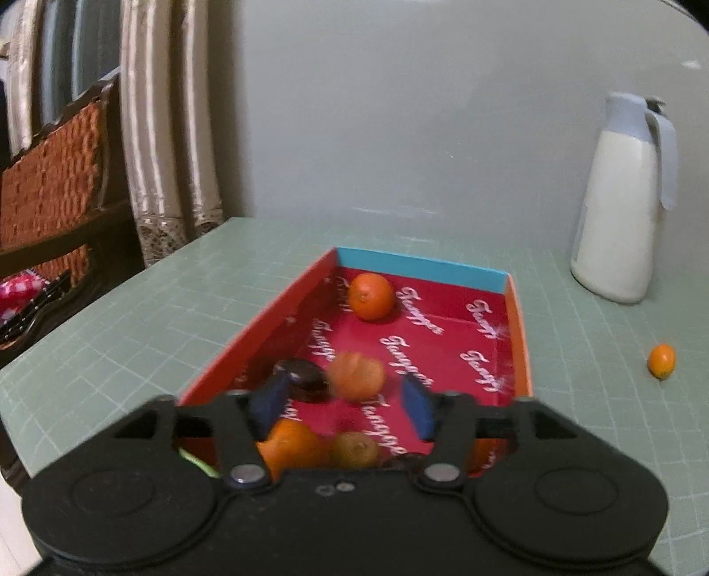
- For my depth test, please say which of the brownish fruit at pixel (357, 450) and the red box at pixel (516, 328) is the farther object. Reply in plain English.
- Looks like the red box.
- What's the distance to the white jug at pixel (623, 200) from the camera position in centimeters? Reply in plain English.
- Depth: 27.4 cm.
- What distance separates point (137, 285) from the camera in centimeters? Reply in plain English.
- Around 37.6 cm.
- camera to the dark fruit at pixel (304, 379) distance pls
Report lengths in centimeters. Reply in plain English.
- Approximately 20.7 cm.
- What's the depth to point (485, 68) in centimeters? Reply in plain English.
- Depth: 37.9 cm.
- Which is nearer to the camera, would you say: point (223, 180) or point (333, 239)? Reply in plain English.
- I'd say point (333, 239).
